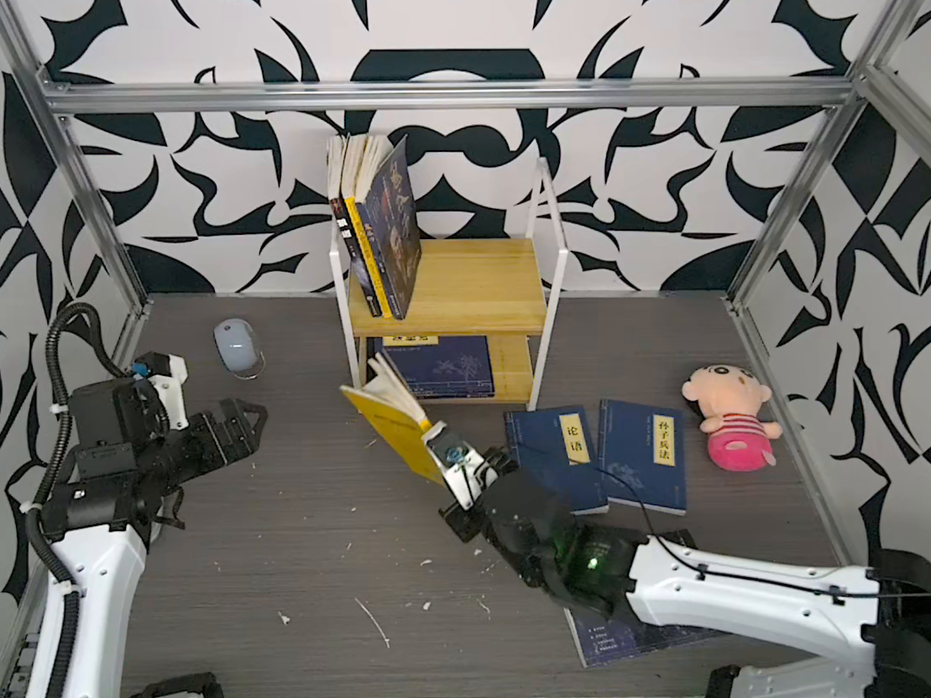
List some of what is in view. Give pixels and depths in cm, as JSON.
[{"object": "black barcode book on shelf", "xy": [336, 146], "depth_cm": 84.7}]
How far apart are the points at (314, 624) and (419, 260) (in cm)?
54.9
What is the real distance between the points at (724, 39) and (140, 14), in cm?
82.3
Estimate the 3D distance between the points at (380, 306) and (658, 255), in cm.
62.5
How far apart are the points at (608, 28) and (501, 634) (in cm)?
85.4
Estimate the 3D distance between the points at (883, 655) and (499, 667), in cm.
48.4
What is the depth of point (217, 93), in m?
0.965
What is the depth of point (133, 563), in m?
0.518
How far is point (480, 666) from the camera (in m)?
0.813
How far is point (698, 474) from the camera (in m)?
1.010
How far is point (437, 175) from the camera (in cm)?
109.7
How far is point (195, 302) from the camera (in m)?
1.269
